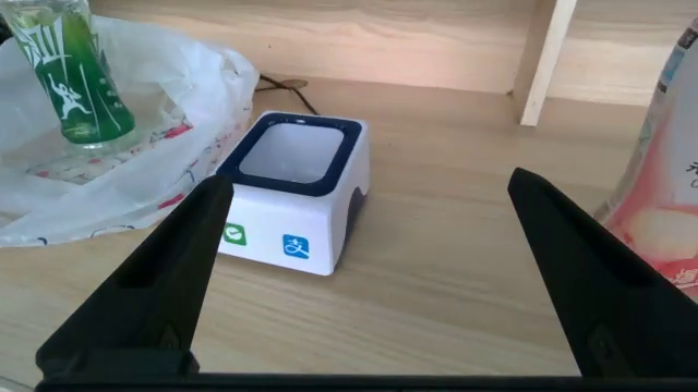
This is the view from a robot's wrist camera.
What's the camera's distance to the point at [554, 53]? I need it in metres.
It's about 0.379 metres away.

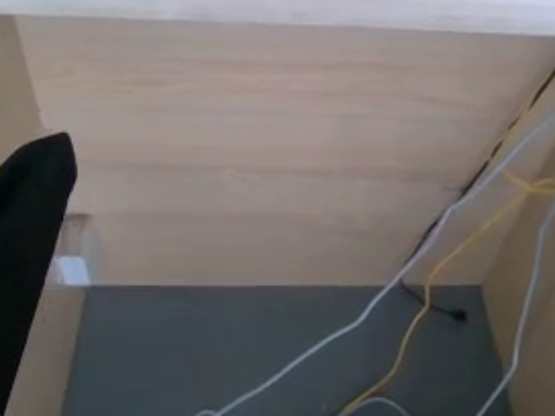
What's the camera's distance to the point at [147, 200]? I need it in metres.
It's about 1.051 metres away.

